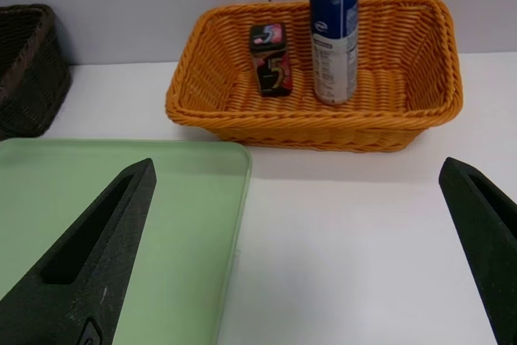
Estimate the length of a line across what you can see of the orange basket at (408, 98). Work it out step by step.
True size ≈ 29.3 cm
Edge pixels: (171, 84), (459, 70)
Size in pixels = sqrt((459 - 171)^2 + (84 - 70)^2) = 288 px
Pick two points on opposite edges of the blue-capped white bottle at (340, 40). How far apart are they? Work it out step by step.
True size ≈ 4.6 cm
Edge pixels: (312, 40), (357, 40)
Size in pixels = 357 - 312 = 45 px
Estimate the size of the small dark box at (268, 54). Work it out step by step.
True size ≈ 8.4 cm
Edge pixels: (265, 25), (274, 96)
Size in pixels = sqrt((274 - 265)^2 + (96 - 25)^2) = 72 px
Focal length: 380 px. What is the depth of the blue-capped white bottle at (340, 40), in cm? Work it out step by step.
Depth = focal length * true size / size in pixels = 380 * 4.6 / 45 = 38.8 cm
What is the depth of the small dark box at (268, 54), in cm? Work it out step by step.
Depth = focal length * true size / size in pixels = 380 * 8.4 / 72 = 44.3 cm
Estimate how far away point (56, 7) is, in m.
0.521
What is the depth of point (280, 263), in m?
0.370
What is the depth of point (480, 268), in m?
0.093
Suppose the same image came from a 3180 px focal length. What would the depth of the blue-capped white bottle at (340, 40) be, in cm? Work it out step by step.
Depth = focal length * true size / size in pixels = 3180 * 4.6 / 45 = 325.1 cm
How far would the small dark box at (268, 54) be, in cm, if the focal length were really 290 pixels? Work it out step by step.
Depth = focal length * true size / size in pixels = 290 * 8.4 / 72 = 33.8 cm
